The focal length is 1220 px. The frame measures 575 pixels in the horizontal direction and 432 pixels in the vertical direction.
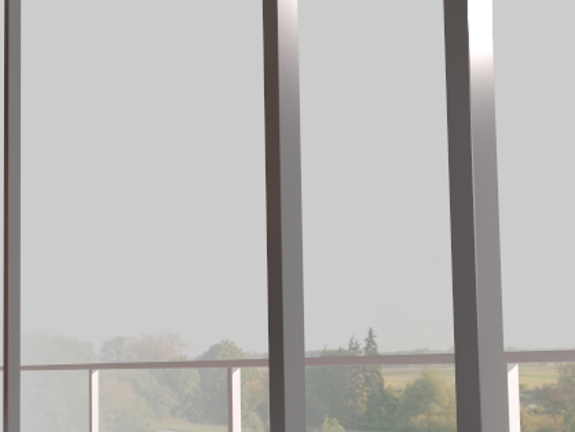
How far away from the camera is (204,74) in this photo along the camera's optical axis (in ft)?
77.9

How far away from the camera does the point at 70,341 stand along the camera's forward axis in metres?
23.7

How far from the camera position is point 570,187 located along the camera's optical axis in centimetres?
2211

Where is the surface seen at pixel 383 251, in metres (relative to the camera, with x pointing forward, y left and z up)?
(22.64, -1.74, -0.65)

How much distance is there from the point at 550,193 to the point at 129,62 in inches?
332

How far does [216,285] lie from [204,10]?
5392 mm

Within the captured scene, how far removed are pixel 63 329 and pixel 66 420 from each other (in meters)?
1.78

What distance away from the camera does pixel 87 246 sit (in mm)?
23824

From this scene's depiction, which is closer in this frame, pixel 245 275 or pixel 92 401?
pixel 92 401

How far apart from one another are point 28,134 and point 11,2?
2139 cm

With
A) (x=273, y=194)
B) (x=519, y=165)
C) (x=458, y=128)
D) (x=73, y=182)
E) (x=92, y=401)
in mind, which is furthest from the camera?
(x=73, y=182)

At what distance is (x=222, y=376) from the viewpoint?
2297 cm

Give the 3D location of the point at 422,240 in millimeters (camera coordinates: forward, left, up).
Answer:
(22519, -2451, -445)

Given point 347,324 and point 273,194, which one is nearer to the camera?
point 273,194

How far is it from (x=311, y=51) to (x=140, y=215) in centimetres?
454

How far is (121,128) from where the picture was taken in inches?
944

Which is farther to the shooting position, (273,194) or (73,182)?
(73,182)

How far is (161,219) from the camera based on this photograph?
23.6m

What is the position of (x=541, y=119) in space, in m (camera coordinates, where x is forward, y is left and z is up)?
(22.36, -4.51, 1.73)

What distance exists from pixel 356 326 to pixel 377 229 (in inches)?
72.4

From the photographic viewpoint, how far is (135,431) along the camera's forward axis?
2319cm

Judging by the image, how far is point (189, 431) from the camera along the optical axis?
904 inches

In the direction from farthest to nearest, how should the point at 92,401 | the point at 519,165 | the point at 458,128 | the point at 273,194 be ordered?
the point at 519,165, the point at 92,401, the point at 273,194, the point at 458,128
